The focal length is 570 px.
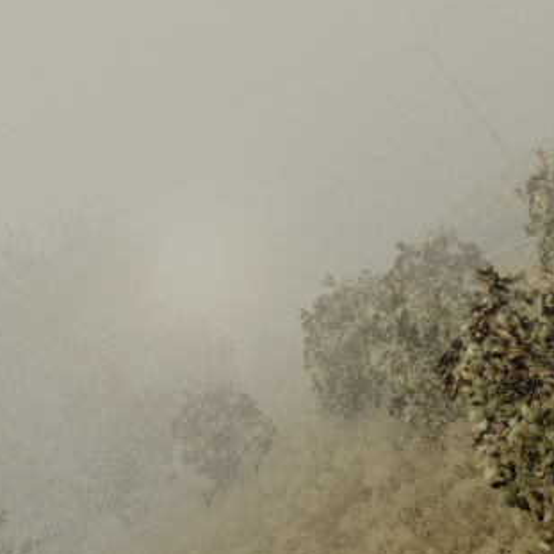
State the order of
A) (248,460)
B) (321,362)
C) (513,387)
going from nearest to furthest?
(513,387) → (321,362) → (248,460)

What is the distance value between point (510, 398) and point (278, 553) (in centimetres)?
721

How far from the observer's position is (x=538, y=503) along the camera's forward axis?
4499 millimetres

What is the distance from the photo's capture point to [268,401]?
111 ft

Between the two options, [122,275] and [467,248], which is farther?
[122,275]

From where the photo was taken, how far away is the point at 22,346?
29308mm

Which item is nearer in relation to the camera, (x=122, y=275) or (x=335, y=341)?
(x=335, y=341)

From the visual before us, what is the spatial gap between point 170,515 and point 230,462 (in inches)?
241

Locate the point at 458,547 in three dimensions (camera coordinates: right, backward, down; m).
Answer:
(2.24, -7.15, 3.29)

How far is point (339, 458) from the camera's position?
14.0 m

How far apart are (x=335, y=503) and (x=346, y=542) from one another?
228 cm

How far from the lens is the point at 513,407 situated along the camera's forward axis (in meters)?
5.25

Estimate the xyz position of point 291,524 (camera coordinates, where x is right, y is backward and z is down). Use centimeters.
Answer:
(35, -1304, 543)

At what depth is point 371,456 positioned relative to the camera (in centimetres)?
1224

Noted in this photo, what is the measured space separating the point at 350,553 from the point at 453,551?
3.04 metres

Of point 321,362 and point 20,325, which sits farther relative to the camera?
point 20,325

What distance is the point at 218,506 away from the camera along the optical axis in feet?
63.6

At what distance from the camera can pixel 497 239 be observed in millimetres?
23805

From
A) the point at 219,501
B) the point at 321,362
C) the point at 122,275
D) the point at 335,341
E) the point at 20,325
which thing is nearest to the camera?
the point at 335,341

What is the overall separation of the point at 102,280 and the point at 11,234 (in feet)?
32.1
